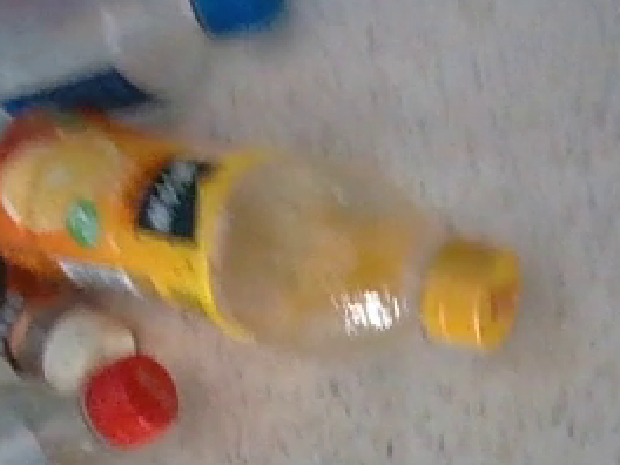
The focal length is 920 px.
Give the depth of the orange-juice bottle located at [245, 240] relative to the camera. A rough figure will do. Tell me briefly. It's 27cm away.
In this picture, how far from the camera is the blue-capped bottle located at [81, 55]? A rough figure will do. Tell me briefly. 35cm, roughly.
What's the z-distance of the surface at [127, 57] from the camera? A rough figure will do. Tell me briefly. Roughly 34cm.
In terms of distance from the camera, by what margin does the surface at [177, 127] exceed the surface at [358, 374]? A rough figure will do. Tell me briefly. The surface at [177, 127] sits 7cm further back.
Length of the straight line joining the blue-capped bottle located at [81, 55] and the orange-juice bottle located at [245, 240]? A rough figure will do. Tell me briefly. Around 12cm.
depth of the surface at [73, 142]
A rough figure will do. Tell me briefly. Depth: 33cm.
